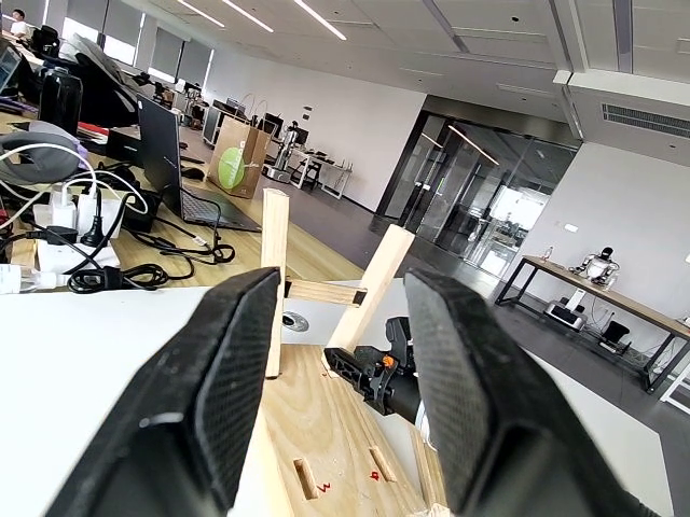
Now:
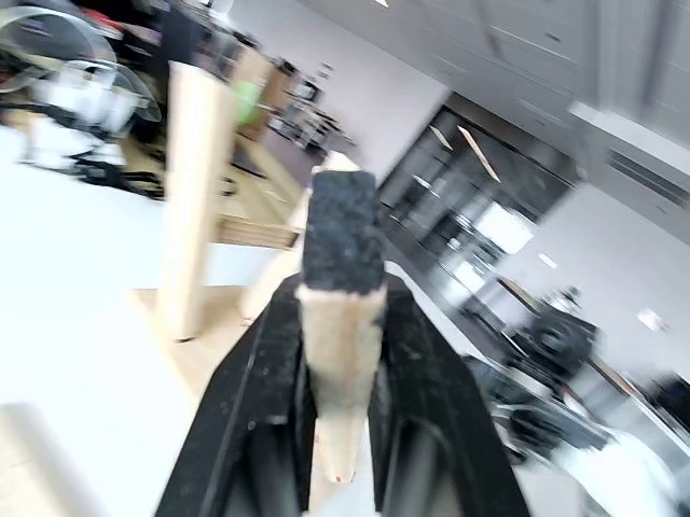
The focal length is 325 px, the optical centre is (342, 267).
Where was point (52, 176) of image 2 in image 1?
[53, 296]
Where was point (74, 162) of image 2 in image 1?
[70, 276]
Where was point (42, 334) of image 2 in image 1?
[59, 459]
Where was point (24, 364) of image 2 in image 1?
[45, 495]
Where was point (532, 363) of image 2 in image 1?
moved
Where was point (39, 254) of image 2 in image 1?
[49, 378]
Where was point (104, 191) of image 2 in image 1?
[105, 294]
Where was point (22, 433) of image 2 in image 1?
out of view
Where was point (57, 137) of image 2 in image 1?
[54, 256]
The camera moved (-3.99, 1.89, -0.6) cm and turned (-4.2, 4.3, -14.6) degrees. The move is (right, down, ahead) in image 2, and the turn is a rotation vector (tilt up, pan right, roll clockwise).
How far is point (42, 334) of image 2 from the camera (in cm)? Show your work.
In image 1: (59, 459)
Lens distortion: small
Without the rotation = (59, 459) rotated by (4.2, -4.3, 14.6) degrees = (-16, 359)
Disparity in x = -16 − 42 = -58 px
Pixels from centre = -16 − 342 = -358 px
Depth = (focal length × move right − pixels from centre × move ahead) ÷ disparity = (325 × (-3.99) − (-358) × (-0.6)) ÷ (-58) = (-1296.75 − 214.8) ÷ (-58) = -1511.55 ÷ (-58) = 26.1 cm
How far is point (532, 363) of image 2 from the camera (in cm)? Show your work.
In image 1: it moved, so can't triangulate
Estimated depth ≈ 28.1 cm
